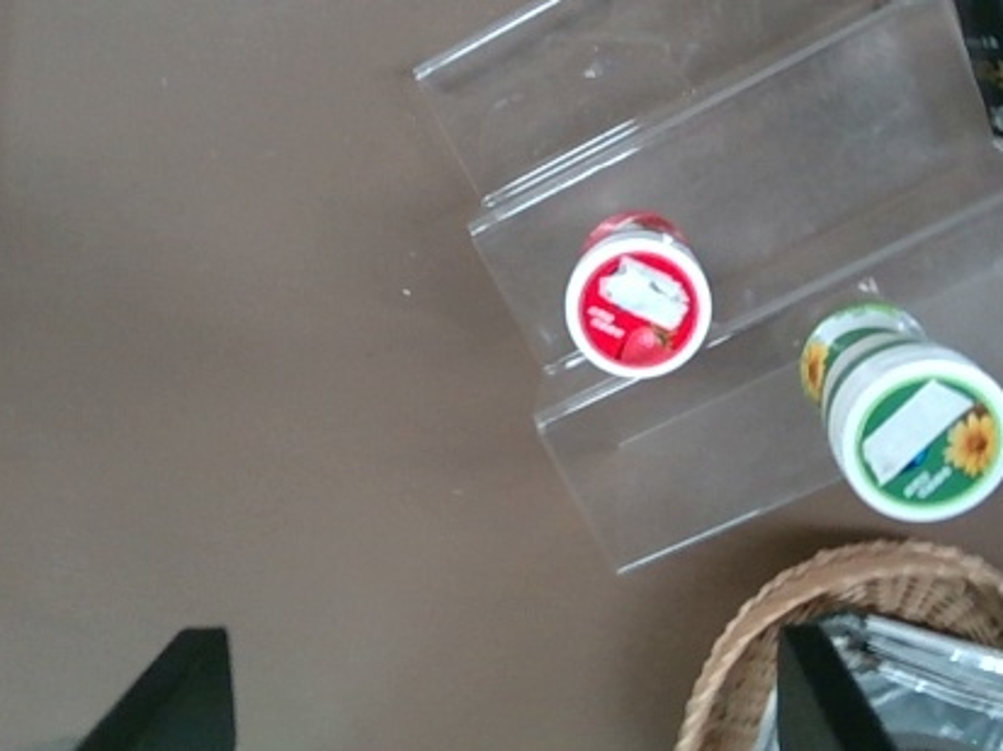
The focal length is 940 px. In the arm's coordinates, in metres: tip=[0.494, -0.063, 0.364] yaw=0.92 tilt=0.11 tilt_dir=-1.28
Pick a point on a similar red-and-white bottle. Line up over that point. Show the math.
Similar red-and-white bottle: at (635, 300)
Going straight down, the gripper lands at: (579, 335)
Error right in the image: about 0.020 m
Error up in the image: about 0.013 m
Image right, in the arm's axes = (cos(yaw), sin(yaw)) = (cos(0.92), sin(0.92)) = (0.606, 0.796)
Image up, in the arm's axes = (-sin(yaw), cos(yaw)) = (-0.796, 0.606)
Move = error right * image right + error up * image up = 0.020 * (0.606, 0.796) + 0.013 * (-0.796, 0.606) = (0.002, 0.024) m
New position = tip + move = (0.494, -0.063) + (0.002, 0.024) = (0.496, -0.039) m
Distance to move = sqrt(0.002^2 + 0.024^2) = 0.024 m
Already lined up (within 0.02 m)? 0.024 >= 0.02, so no
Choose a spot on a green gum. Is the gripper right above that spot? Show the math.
Green gum: at (919, 428)
Going straight down, the gripper lands at: (579, 335)
Error right in the image: about 0.109 m
Error up in the image: about -0.015 m
Image right, in the arm's axes = (cos(yaw), sin(yaw)) = (cos(0.92), sin(0.92)) = (0.606, 0.796)
Image up, in the arm's axes = (-sin(yaw), cos(yaw)) = (-0.796, 0.606)
Move = error right * image right + error up * image up = 0.109 * (0.606, 0.796) + (-0.015) * (-0.796, 0.606) = (0.078, 0.078) m
New position = tip + move = (0.494, -0.063) + (0.078, 0.078) = (0.572, 0.015) m
Distance to move = sqrt(0.078^2 + 0.078^2) = 0.110 m
Lined up (within 0.02 m)? 0.110 >= 0.02, so no
